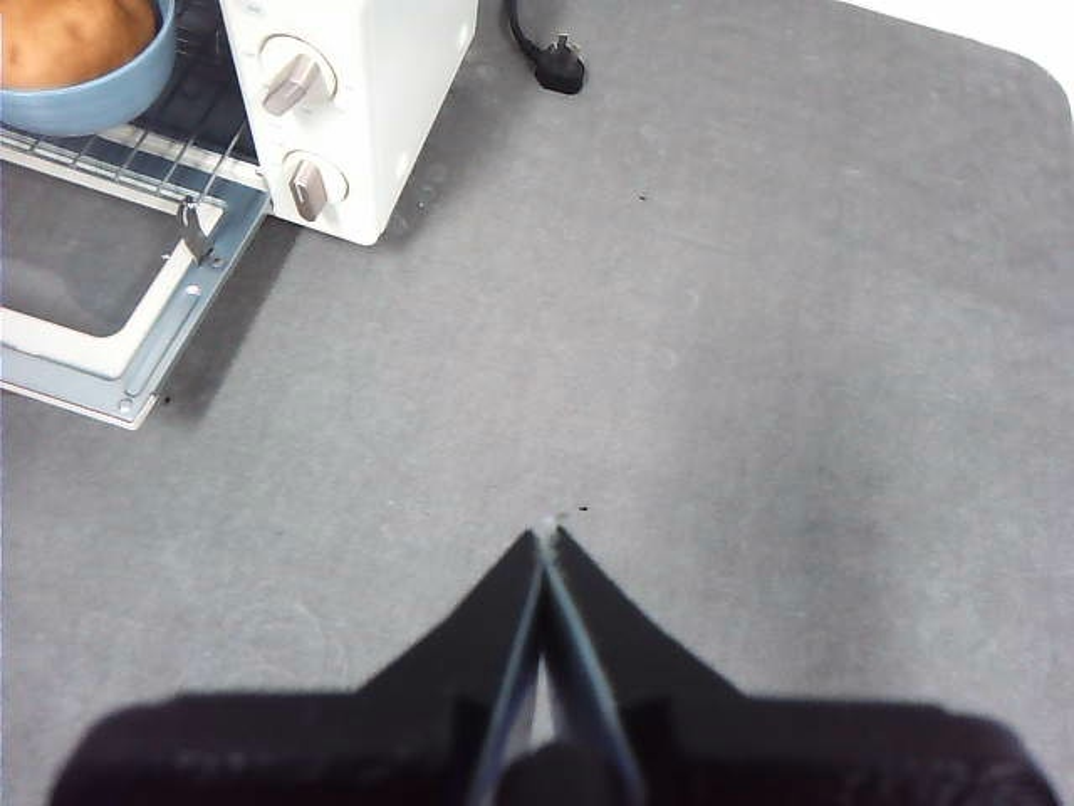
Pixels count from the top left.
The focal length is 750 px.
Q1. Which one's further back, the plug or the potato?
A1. The plug is more distant.

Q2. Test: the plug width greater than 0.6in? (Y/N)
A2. Y

